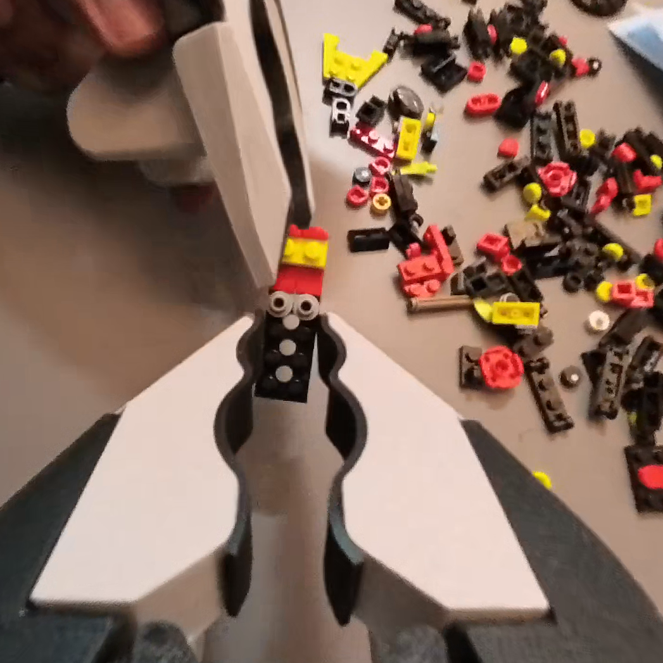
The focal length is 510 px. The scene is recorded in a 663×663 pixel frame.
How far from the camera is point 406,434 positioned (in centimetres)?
9.0

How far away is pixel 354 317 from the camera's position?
0.204 meters

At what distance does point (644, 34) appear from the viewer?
277 mm

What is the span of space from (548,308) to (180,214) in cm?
15.6

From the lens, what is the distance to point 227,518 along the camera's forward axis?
0.072 metres

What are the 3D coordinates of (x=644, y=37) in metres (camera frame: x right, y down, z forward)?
(0.154, -0.144, 0.276)

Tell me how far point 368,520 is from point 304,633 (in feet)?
0.373

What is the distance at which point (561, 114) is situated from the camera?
24.7cm

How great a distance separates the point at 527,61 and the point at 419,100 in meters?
0.061

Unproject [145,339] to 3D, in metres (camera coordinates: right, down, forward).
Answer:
(-0.070, 0.004, 0.186)

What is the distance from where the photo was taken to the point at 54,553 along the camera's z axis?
0.065 meters

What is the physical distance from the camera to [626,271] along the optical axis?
9.11 inches

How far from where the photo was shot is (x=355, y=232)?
214mm

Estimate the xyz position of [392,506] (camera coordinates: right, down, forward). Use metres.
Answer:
(0.009, 0.027, 0.076)

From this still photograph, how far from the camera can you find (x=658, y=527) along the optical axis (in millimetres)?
193
